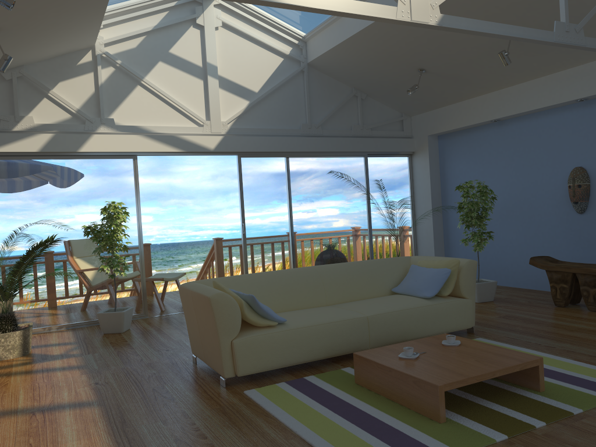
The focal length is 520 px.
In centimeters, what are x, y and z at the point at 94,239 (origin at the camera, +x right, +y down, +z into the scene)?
(-215, 17, 546)

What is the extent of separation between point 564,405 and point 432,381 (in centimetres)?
75

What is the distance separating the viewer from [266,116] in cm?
703

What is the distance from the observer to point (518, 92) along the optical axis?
630 cm

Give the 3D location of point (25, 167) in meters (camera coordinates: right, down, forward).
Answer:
(-3.02, -0.62, 5.72)

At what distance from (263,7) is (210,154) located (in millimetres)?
2057

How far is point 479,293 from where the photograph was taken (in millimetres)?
5836

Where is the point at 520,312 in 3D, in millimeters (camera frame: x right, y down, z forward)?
(2263, 902, 5247)

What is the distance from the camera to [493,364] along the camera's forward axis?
294 centimetres

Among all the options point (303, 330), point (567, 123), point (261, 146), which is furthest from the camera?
point (261, 146)

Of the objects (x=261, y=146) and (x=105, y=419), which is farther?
(x=261, y=146)

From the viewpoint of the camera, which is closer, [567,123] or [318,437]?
[318,437]

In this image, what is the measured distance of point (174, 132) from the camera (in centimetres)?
641

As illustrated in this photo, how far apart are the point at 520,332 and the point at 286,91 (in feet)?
14.5

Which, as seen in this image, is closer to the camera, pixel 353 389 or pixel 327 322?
pixel 353 389

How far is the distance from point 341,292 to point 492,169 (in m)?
3.56

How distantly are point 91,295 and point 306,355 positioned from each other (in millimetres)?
3403

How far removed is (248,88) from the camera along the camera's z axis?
22.7 ft

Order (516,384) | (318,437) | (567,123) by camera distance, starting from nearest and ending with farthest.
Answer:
(318,437), (516,384), (567,123)

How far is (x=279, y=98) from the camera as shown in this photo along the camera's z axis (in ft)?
23.4

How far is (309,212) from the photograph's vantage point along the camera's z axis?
23.9 feet

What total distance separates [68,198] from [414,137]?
5.05 m

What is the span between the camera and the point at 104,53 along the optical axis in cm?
604
